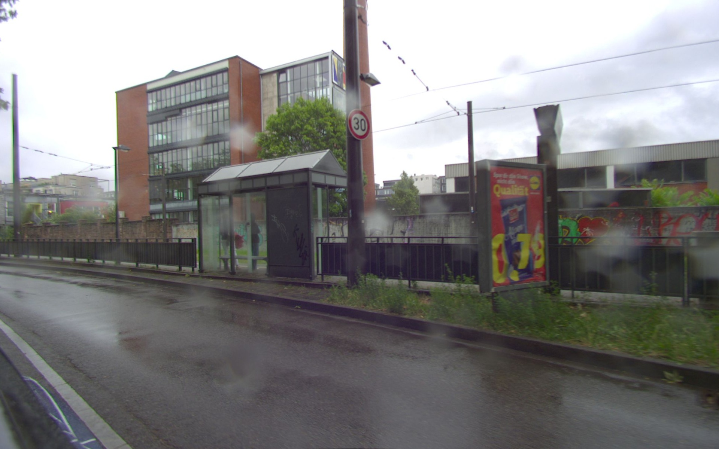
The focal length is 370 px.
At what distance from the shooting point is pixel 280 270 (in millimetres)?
9237

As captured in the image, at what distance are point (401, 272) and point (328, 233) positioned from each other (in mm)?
2468

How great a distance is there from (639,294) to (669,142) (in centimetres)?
1738

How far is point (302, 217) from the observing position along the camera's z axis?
8.88 meters

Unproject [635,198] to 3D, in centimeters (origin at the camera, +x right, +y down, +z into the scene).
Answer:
(1234, -105, 1637)

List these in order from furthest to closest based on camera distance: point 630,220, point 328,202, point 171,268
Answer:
point 630,220 → point 171,268 → point 328,202

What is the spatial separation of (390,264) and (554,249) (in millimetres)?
3018

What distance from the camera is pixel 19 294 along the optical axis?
9.63 meters

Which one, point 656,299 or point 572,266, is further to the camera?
point 572,266

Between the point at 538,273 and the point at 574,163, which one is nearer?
the point at 538,273

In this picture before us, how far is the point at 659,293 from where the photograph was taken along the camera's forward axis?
5484 mm

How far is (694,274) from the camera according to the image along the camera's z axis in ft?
17.3

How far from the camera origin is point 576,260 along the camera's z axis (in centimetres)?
600

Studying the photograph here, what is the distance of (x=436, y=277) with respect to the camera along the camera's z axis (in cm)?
715

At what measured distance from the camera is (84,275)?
14306mm

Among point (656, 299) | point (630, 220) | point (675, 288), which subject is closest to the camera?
point (656, 299)

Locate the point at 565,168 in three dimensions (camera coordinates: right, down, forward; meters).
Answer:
(11.37, -2.89, 20.12)

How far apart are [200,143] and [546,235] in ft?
125

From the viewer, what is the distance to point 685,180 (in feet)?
58.9

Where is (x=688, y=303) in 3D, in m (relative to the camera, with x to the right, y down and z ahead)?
(4.70, 1.09, 5.24)

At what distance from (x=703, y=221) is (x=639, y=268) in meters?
11.4

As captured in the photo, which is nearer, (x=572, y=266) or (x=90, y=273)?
(x=572, y=266)

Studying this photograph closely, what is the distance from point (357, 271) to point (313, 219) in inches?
79.5
